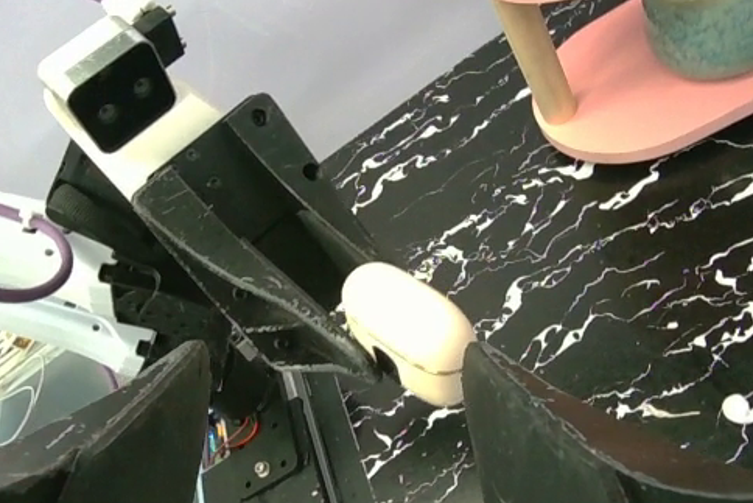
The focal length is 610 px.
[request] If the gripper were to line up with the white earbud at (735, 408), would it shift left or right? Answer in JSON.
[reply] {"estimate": "right"}
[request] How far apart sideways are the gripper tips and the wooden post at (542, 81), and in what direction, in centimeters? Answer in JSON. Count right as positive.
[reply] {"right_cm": 17}
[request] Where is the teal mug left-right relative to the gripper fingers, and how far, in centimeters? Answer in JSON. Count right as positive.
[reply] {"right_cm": 27}
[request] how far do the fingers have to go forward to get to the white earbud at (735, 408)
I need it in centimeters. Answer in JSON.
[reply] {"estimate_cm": 10}
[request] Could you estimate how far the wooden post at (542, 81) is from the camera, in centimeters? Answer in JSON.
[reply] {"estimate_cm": 50}
